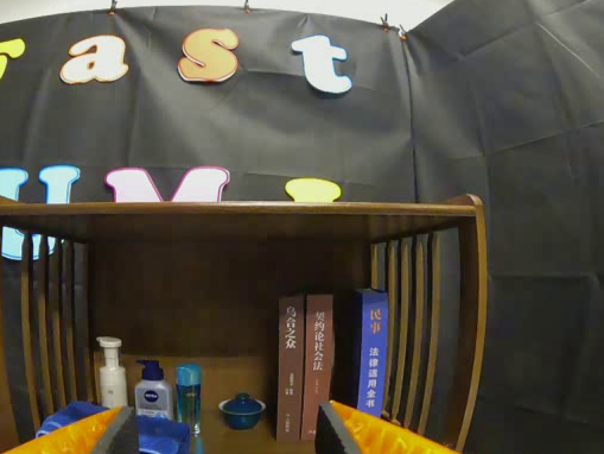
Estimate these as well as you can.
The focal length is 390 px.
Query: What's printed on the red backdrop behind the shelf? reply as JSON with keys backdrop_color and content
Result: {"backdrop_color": "black, not red", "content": "colourful cut-out letters attached to it, not printed"}
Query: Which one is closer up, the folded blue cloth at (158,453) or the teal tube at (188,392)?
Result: folded blue cloth
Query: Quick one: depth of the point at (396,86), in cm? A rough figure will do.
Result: 133
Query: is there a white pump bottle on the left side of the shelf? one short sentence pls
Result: Yes, a white pump bottle stands on the left side of the shelf.
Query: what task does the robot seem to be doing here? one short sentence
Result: It seems to be handling or placing items on a wooden shelf, possibly the blue cloth near the gripper.
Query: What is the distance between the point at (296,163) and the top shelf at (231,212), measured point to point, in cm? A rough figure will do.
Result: 80
